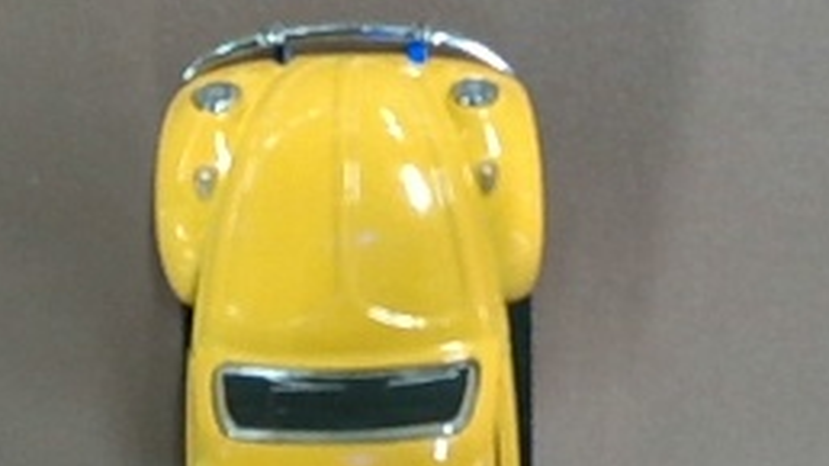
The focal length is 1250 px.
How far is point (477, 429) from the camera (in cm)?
13.6
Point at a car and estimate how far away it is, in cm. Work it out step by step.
Pixel: (348, 432)
Edge pixels: (187, 446), (525, 446)
Size in pixels = 525 - 187 = 338 px
Real size ≈ 3.8 cm
Depth = focal length × real size / size in pixels = 1250 × 3.8 / 338 = 14.1 cm
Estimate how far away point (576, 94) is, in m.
0.16
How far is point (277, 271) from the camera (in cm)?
13.5
